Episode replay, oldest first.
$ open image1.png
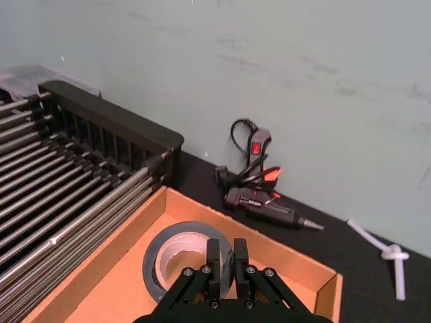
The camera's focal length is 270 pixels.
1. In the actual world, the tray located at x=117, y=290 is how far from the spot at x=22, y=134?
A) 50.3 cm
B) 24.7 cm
B
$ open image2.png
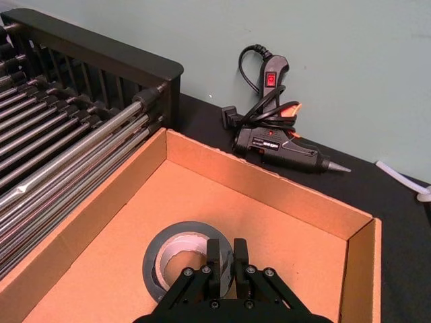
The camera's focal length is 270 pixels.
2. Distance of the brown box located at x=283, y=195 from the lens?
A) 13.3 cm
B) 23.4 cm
B
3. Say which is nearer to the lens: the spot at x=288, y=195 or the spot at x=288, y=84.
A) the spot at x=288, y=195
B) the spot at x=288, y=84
A
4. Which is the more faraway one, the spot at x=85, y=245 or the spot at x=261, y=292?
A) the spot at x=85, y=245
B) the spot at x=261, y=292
A
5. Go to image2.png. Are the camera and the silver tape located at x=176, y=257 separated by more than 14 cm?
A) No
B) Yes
B
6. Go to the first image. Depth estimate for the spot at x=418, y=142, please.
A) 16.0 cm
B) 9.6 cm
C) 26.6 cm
C
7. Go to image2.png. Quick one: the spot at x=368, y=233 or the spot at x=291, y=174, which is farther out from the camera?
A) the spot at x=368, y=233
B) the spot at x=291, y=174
B
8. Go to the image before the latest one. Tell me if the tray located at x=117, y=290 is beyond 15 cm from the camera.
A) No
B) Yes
B
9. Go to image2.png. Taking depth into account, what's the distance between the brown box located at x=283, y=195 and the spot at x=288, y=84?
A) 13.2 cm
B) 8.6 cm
A
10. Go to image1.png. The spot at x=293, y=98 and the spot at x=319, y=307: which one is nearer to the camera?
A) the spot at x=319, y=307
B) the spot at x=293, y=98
A
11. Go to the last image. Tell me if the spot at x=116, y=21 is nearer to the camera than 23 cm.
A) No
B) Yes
A
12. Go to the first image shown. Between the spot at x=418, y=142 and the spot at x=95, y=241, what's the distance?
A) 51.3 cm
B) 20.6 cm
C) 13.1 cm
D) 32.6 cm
D
